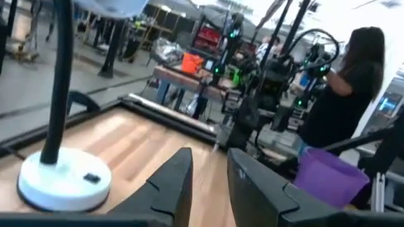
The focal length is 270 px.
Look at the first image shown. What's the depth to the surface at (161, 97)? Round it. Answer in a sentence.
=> The distance from the camera to the surface at (161, 97) comes out to 2.0 meters.
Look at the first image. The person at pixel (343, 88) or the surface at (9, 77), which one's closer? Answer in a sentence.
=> Comparing how far the surface at (9, 77) and the person at pixel (343, 88) are from the camera, the nearer is the person at pixel (343, 88).
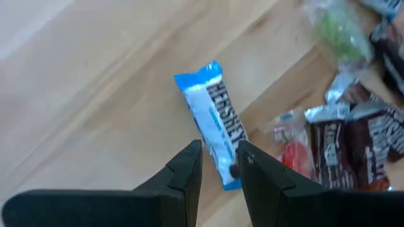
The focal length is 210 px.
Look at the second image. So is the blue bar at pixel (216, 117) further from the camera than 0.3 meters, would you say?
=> No.
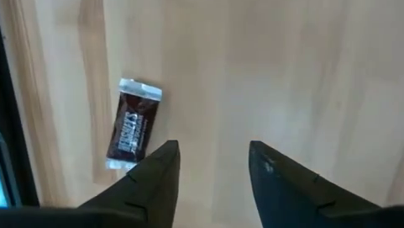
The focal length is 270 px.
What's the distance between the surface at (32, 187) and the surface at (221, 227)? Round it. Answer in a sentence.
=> In the real scene, the surface at (32, 187) and the surface at (221, 227) are separated by 0.2 meters, point to point.
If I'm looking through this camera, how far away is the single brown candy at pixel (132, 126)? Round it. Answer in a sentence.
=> The depth of the single brown candy at pixel (132, 126) is 0.2 meters.
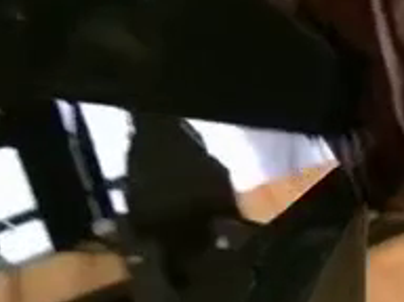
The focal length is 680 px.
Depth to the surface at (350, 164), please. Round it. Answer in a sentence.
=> The depth of the surface at (350, 164) is 0.1 meters.
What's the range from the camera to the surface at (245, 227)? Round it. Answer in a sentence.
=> The surface at (245, 227) appears at a camera distance of 0.7 meters.
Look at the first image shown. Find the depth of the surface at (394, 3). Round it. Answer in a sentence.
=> In camera coordinates, the surface at (394, 3) has a depth of 4.6 meters.
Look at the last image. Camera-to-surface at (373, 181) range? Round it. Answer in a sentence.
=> The surface at (373, 181) is at a depth of 0.1 meters.
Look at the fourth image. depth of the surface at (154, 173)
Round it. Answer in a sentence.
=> The camera is separated from the surface at (154, 173) by 0.6 meters.
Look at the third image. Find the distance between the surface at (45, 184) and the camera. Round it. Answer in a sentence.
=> The distance from the camera to the surface at (45, 184) comes out to 0.3 meters.
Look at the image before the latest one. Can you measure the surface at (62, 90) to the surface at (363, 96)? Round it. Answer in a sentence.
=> The Euclidean distance from the surface at (62, 90) to the surface at (363, 96) measures 0.2 meters.
